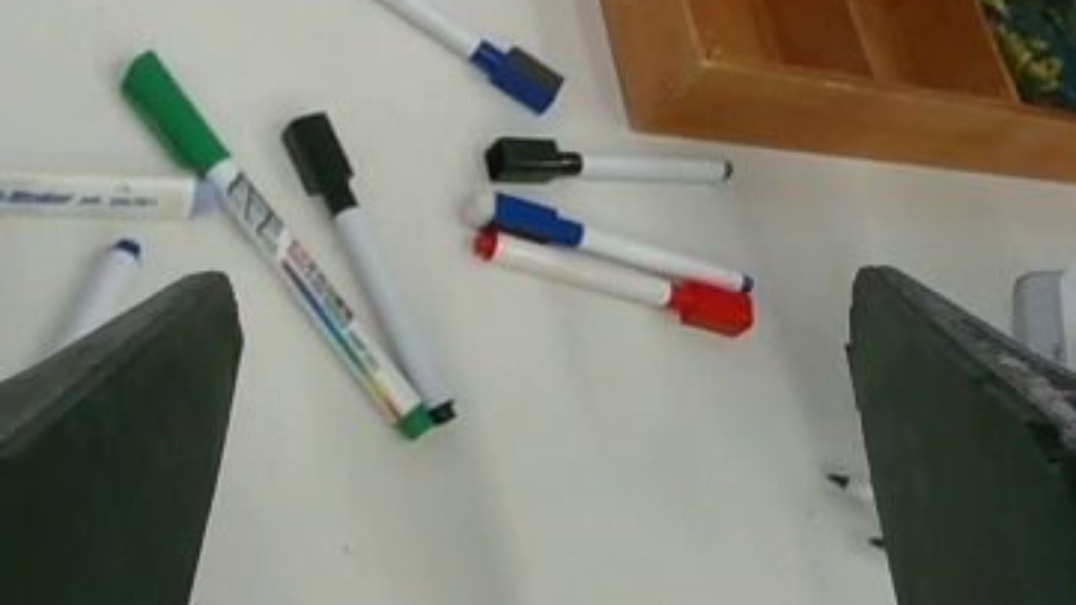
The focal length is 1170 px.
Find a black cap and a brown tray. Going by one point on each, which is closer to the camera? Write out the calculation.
Black cap: at (311, 141), depth: about 36.0 cm
Brown tray: at (767, 22), depth: about 51.1 cm
Comparison: 36.0 < 51.1
Closer to the camera: black cap
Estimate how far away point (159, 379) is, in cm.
11.8
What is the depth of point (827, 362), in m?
0.432
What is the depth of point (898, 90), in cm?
45.6
